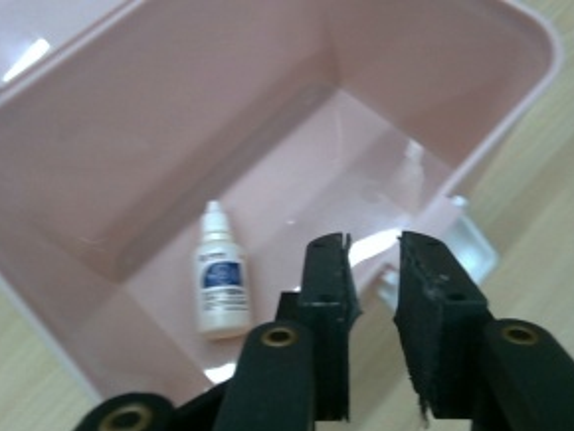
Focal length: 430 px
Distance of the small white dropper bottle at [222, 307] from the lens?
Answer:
approximately 23.3 cm
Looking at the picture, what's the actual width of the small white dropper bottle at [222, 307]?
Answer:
approximately 2.7 cm
